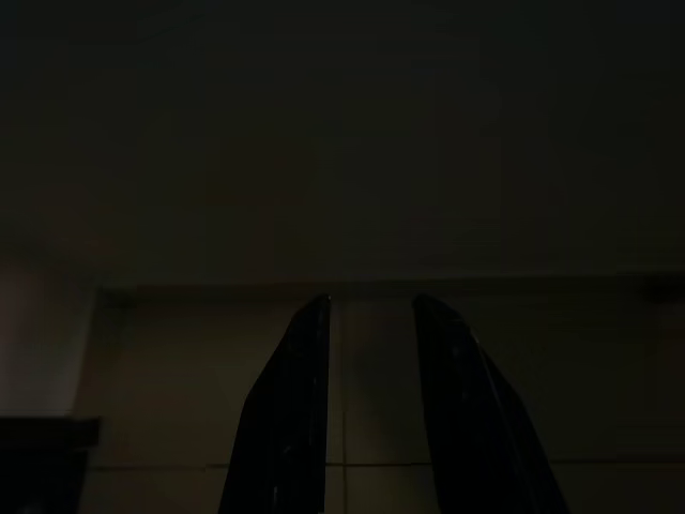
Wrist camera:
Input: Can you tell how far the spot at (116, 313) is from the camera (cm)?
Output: 86.1 cm.
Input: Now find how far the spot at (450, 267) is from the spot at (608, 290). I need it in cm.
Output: 35.4 cm.
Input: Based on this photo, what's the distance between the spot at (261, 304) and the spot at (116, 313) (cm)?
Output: 29.6 cm.
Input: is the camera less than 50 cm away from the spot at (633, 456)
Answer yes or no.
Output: No.
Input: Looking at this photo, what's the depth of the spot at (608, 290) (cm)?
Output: 85.6 cm.
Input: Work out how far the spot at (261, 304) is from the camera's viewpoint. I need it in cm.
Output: 85.6 cm.
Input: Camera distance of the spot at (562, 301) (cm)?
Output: 85.0 cm.
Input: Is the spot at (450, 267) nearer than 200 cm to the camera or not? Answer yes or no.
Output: Yes.
